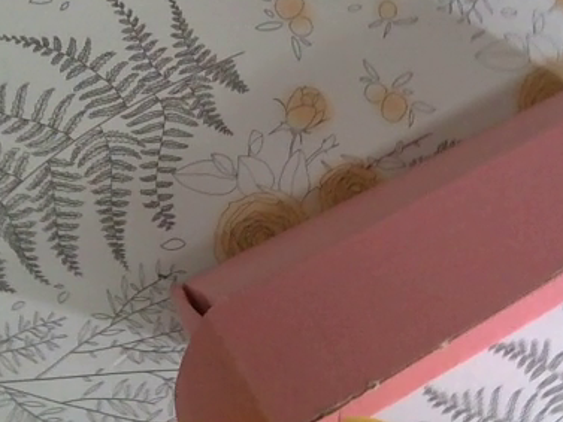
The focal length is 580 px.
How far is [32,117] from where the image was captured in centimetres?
22.3

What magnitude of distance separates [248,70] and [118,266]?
0.312ft

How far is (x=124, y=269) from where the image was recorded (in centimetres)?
22.4

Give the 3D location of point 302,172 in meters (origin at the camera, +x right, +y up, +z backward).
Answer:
(0.008, 0.016, -0.242)

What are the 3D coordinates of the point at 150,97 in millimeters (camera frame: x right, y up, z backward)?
(-53, 45, -233)

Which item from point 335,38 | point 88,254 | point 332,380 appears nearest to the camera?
point 332,380

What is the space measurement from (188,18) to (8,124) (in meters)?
0.08

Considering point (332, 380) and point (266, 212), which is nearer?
point (332, 380)

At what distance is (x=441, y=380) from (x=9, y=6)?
231 millimetres

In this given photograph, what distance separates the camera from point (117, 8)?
0.23 m

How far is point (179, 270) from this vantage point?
8.97 inches

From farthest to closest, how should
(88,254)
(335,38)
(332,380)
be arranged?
1. (335,38)
2. (88,254)
3. (332,380)

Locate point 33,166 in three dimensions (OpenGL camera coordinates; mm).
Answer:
(-96, 17, -221)

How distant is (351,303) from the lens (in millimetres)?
115

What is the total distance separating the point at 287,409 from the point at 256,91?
16.1 cm

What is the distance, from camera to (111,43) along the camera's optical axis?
23.2 centimetres

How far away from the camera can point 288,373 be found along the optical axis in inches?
4.27

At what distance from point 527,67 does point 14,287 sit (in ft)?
0.78

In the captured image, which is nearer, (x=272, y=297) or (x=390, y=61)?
(x=272, y=297)

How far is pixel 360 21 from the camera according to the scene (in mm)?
254

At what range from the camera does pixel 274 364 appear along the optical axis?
0.11m

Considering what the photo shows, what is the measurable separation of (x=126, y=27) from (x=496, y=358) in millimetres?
207

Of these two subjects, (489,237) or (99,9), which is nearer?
(489,237)
